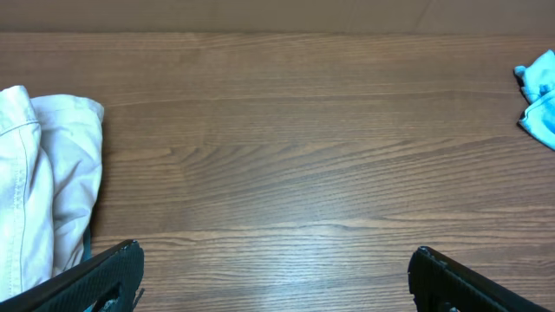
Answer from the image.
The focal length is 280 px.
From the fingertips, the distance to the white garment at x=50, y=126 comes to 373 millimeters.
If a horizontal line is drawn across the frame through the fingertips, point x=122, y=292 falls below it.
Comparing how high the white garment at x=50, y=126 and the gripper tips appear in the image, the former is higher.
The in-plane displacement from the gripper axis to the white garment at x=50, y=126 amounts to 276 millimeters left and 44 millimeters down.
